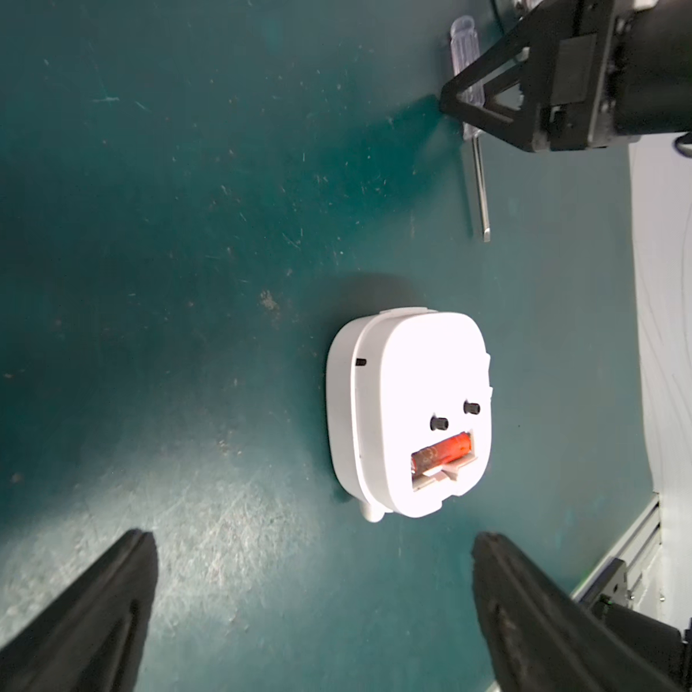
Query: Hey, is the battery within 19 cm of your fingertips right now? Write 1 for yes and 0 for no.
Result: 1
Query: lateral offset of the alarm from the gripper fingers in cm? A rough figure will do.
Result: 4 cm to the right.
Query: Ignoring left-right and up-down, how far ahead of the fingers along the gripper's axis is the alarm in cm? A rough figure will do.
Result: 8 cm.
